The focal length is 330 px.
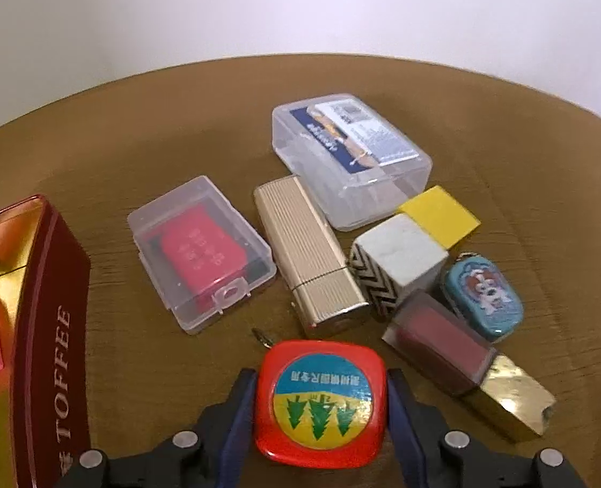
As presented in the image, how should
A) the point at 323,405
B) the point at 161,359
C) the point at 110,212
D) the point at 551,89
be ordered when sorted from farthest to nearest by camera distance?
1. the point at 551,89
2. the point at 110,212
3. the point at 161,359
4. the point at 323,405

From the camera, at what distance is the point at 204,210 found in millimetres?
171

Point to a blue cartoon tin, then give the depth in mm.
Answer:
(484, 298), 130 mm

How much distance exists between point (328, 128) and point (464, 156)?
12.3 centimetres

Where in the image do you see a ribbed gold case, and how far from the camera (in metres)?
(310, 261), 0.147 metres

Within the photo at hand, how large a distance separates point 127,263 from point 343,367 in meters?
0.132

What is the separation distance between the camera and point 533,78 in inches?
12.23

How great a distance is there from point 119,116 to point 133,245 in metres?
0.179

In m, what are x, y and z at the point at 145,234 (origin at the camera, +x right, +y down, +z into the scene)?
(-0.083, -0.007, 0.162)

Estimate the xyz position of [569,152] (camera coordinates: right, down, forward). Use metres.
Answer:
(0.250, -0.098, 0.227)

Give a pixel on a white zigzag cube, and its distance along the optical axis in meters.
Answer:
(398, 258), 0.137 meters

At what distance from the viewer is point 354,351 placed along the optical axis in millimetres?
106

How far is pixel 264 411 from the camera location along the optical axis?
3.81 inches

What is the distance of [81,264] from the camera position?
0.511 feet

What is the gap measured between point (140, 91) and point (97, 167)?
13.1 centimetres

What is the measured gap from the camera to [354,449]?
90mm

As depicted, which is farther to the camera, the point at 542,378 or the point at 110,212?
the point at 110,212

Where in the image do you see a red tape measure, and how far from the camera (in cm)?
(321, 403), 9.5 cm

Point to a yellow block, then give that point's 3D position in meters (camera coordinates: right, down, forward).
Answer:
(439, 215), at (0.068, -0.015, 0.152)

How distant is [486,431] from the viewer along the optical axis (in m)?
0.112

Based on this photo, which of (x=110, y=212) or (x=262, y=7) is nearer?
(x=110, y=212)

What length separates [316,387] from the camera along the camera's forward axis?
0.321 feet
